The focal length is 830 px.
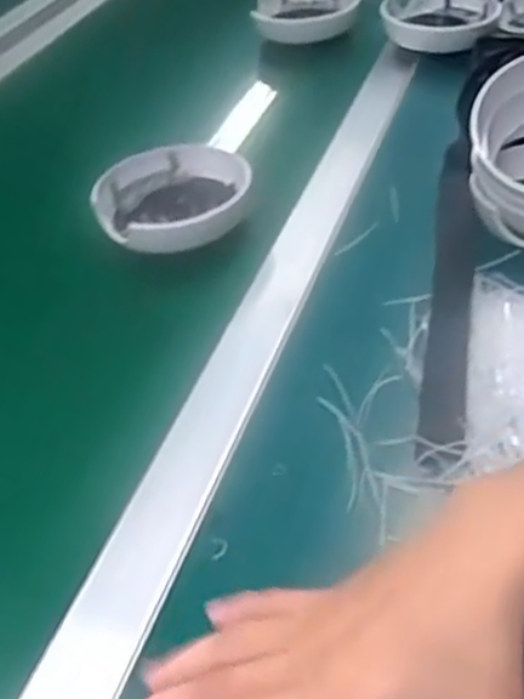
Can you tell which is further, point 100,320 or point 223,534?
point 100,320

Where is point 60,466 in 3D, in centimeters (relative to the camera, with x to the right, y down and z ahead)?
(-26.2, 15.0, 109.3)

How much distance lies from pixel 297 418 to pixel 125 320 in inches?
24.57

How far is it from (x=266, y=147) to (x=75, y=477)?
1.631 feet

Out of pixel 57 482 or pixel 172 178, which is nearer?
pixel 172 178

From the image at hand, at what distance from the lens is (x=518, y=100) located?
1.906ft

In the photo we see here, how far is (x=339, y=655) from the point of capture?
0.975ft

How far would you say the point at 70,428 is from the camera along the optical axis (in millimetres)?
1082

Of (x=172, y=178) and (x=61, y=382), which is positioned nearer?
(x=172, y=178)

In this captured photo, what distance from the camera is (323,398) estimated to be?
0.485m

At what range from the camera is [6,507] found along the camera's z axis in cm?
108.9

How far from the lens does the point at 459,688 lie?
27.9cm

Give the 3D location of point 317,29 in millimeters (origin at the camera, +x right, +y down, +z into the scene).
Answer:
(59, -340, 853)

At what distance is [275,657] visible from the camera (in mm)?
312

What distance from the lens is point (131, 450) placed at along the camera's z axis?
112.4 centimetres

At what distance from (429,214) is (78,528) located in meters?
0.708

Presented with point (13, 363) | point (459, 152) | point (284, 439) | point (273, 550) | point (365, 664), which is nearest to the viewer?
point (365, 664)

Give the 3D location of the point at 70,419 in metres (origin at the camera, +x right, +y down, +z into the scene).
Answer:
(-0.247, 0.089, 1.081)

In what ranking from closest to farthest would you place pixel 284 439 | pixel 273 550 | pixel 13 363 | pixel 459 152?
pixel 273 550 → pixel 284 439 → pixel 459 152 → pixel 13 363

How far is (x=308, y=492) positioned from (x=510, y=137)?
1.086 ft

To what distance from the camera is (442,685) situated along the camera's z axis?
0.920 feet

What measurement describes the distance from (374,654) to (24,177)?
2.775 ft

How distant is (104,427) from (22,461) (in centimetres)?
11.0
